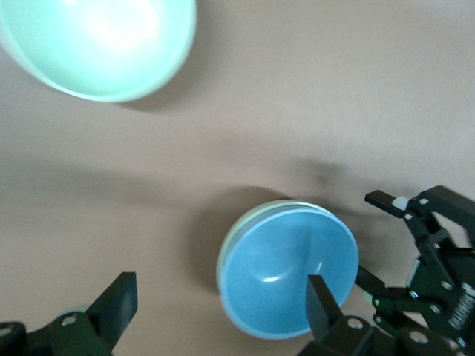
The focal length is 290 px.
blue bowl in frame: 1
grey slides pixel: No grey slides in this image
